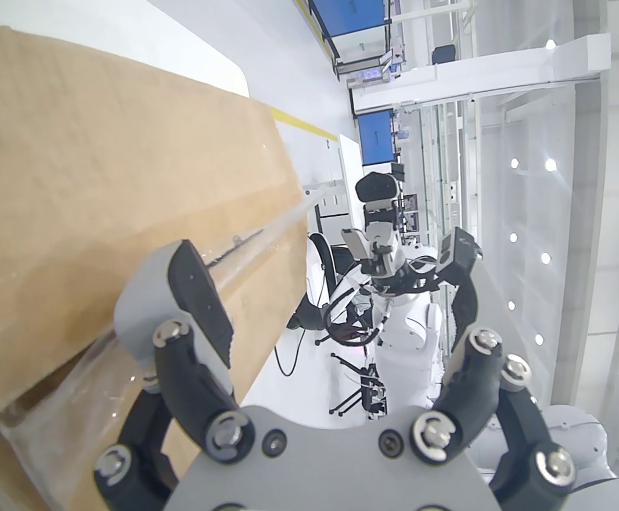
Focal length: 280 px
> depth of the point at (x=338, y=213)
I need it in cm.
317.3cm
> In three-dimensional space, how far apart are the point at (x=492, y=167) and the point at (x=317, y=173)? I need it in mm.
4912mm
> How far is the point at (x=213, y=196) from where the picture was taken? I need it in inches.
7.6in
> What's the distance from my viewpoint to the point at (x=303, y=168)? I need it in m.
3.029m
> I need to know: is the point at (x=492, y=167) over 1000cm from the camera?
No
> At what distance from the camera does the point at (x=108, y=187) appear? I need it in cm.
12.4cm
